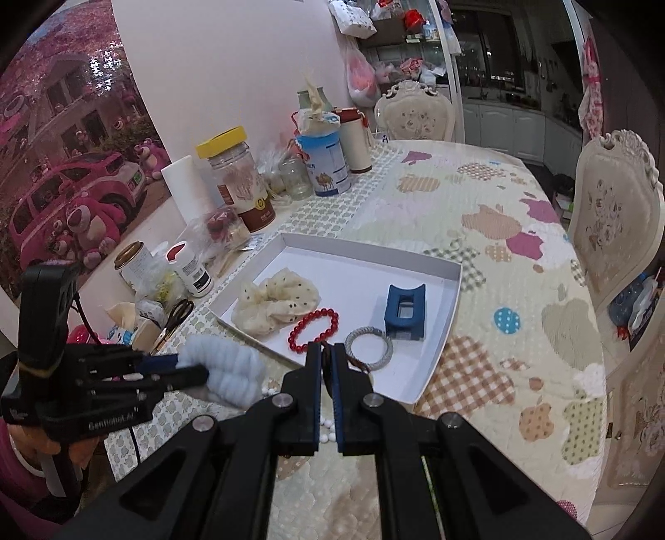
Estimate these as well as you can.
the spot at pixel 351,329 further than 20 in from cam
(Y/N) N
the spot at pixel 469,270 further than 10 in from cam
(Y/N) Y
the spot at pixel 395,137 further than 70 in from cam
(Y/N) N
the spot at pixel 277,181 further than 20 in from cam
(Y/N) Y
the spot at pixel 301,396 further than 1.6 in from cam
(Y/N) Y
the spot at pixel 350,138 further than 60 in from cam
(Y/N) N
